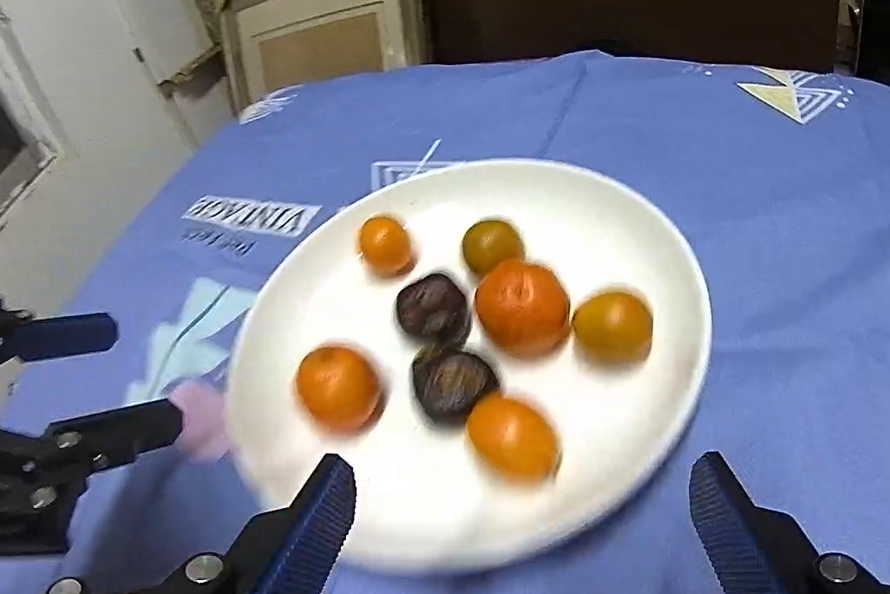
If the length of the plate at [432, 511] is found by multiplying the length of the orange fruit at [519, 299] by some factor, would a factor bigger than 1 be wrong? -> no
If you rescaled a life-size picture of the plate at [432, 511] to the real size of the orange fruit at [519, 299], would it get smaller? -> yes
